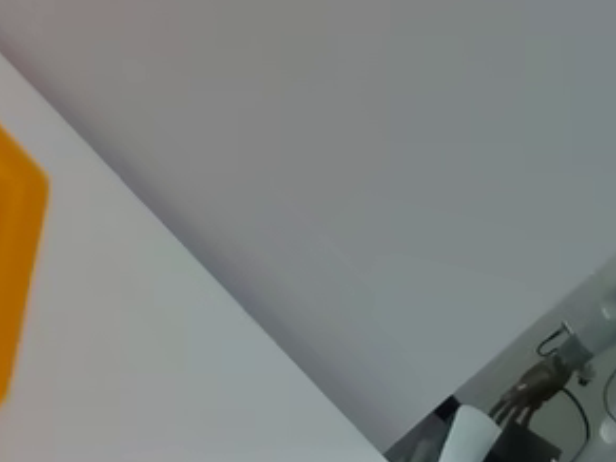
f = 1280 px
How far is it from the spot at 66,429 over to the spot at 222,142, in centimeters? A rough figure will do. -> 24 centimeters
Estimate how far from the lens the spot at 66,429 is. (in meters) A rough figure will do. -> 0.52 meters
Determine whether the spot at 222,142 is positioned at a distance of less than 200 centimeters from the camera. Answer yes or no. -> yes
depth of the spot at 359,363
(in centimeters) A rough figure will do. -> 73 centimeters
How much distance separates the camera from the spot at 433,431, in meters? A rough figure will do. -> 2.24 meters
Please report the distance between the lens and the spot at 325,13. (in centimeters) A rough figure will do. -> 69 centimeters
